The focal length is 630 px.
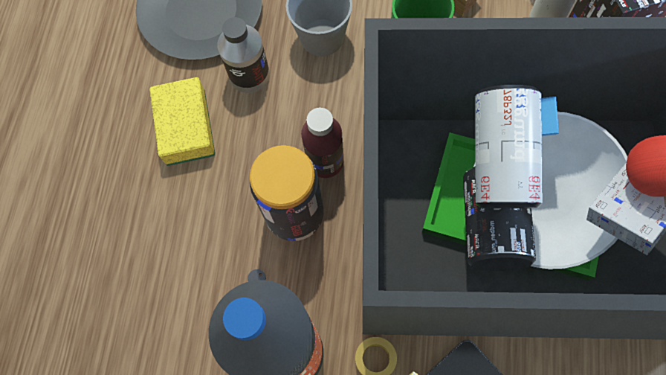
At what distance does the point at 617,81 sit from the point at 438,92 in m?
0.210

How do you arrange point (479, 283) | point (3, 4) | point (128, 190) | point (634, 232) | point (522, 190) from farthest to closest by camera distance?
point (3, 4)
point (128, 190)
point (479, 283)
point (634, 232)
point (522, 190)

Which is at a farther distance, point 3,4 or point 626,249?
point 3,4

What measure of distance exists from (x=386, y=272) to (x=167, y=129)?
0.342 metres

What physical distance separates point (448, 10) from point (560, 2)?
145 mm

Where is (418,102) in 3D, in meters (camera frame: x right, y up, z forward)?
(0.110, 0.109, 0.811)

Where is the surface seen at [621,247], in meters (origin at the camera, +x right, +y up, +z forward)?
(0.361, -0.075, 0.791)

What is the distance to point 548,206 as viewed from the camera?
789 millimetres

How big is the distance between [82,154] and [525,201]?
0.590m

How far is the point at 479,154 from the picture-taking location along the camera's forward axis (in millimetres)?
648

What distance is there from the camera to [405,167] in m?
0.839

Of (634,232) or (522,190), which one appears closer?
(522,190)

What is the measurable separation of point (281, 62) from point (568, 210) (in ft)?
1.434

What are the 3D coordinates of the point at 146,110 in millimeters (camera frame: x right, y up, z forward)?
(-261, 108, 886)

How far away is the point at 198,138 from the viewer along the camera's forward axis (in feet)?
2.713

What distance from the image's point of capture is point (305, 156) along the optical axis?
697mm

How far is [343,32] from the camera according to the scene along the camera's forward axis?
33.96 inches

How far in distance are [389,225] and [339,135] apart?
139 millimetres

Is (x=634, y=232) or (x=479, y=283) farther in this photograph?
(x=479, y=283)

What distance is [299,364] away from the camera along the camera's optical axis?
55.3cm

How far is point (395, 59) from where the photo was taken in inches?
28.15

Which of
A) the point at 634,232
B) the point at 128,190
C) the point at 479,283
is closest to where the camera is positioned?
the point at 634,232

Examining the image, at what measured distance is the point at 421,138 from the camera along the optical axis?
851mm
